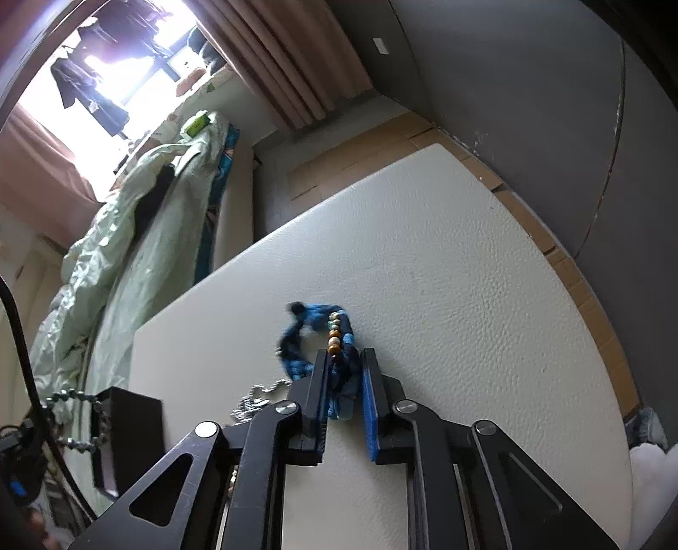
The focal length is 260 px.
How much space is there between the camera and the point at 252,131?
125.7 centimetres

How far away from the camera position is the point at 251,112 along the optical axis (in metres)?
1.15

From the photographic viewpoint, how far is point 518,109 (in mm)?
353

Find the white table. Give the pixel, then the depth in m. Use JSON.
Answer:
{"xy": [445, 275], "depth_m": 0.128}

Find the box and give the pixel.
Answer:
(127, 427)

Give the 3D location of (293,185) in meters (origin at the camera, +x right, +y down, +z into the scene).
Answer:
(-0.212, -0.461, 1.057)

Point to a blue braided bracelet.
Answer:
(305,326)

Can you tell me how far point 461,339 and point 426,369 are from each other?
0.072 ft

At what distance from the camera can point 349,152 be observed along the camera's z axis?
993 mm

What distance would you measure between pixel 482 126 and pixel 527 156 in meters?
0.18

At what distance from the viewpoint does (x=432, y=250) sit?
0.14 m

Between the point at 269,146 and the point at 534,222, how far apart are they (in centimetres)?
143.1

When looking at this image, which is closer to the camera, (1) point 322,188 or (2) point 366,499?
(2) point 366,499

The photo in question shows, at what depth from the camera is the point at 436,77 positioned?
0.57 m

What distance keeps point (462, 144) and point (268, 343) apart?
90.2 centimetres

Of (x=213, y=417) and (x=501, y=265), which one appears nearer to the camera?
(x=501, y=265)

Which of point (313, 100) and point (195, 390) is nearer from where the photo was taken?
point (195, 390)

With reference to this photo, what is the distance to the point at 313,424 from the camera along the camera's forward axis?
7.2cm

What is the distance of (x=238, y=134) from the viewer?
3.580ft

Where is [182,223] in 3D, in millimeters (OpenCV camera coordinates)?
(-363, -155, 499)

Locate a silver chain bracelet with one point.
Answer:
(259, 400)
